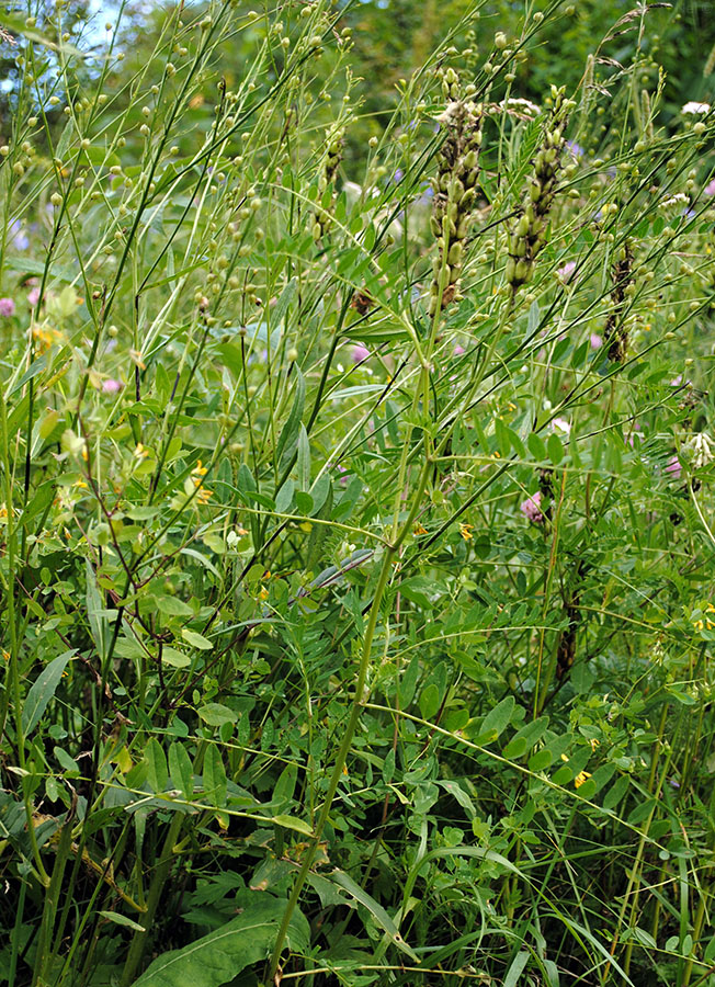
- Report the depth value at pixel x=567, y=559.
- 75.3 centimetres
- Is the separation between the broad lance-shaped leaf located at x=43, y=691 and the camera under 80 centimetres? (yes/no)
- Yes
- What distance separates pixel x=625, y=576 from the camera?
- 75.6 centimetres
- Quick one: depth of pixel x=326, y=726?
- 63.7 centimetres
- How far is pixel x=40, y=573 from where the picture was taken?
- 61.4 centimetres
